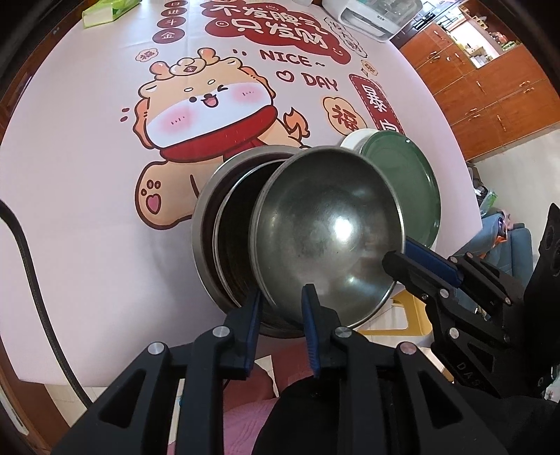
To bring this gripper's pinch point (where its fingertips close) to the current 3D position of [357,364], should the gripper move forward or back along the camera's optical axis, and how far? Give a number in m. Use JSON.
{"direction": "back", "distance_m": 0.072}

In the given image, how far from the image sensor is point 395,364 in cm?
6.1

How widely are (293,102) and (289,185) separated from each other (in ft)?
0.645

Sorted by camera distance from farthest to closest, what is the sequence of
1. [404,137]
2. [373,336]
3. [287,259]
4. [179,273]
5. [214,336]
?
[373,336], [404,137], [179,273], [287,259], [214,336]

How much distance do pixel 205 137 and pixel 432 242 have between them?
12.85 inches

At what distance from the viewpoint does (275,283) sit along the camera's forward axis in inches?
4.75

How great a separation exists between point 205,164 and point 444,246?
0.433 metres

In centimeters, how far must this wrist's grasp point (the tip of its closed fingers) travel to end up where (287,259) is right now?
2.2

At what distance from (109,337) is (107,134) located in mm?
206

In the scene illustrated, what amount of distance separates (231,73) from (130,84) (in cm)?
13.8

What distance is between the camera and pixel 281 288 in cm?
12.3

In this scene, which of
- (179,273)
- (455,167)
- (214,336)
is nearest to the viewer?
(214,336)

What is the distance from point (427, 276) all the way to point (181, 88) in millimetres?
306

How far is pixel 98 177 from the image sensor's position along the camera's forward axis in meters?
0.151

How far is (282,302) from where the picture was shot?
4.56 inches

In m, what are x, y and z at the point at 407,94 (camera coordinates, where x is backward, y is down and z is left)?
(-0.410, -0.389, -0.352)

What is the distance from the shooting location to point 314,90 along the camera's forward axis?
26.8 centimetres

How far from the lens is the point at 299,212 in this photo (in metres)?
0.132

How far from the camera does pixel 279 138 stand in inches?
9.02

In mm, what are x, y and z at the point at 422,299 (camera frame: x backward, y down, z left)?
(-110, 39, -92)

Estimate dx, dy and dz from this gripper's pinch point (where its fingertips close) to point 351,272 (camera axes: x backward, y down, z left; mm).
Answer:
(-13, -10, -51)

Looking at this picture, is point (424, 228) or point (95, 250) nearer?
point (95, 250)

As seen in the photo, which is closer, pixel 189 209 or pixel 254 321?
pixel 254 321

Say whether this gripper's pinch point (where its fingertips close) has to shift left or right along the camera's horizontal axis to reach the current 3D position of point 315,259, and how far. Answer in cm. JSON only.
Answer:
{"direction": "right", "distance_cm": 2.5}

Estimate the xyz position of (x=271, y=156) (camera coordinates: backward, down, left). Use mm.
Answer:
(-162, -64, 6)

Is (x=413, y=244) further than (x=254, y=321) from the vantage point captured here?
Yes

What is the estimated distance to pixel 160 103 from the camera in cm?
18.3
